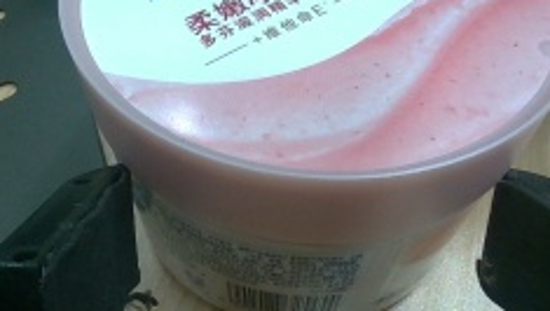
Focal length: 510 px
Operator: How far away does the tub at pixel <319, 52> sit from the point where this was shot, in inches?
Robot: 3.0 in
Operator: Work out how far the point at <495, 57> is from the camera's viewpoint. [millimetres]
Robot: 76 mm
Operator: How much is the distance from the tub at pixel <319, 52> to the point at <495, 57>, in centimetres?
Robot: 2.6 cm
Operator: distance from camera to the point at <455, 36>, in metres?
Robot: 0.078 m
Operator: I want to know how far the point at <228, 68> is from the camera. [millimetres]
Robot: 75 mm
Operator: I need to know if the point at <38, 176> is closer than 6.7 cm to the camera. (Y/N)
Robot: N
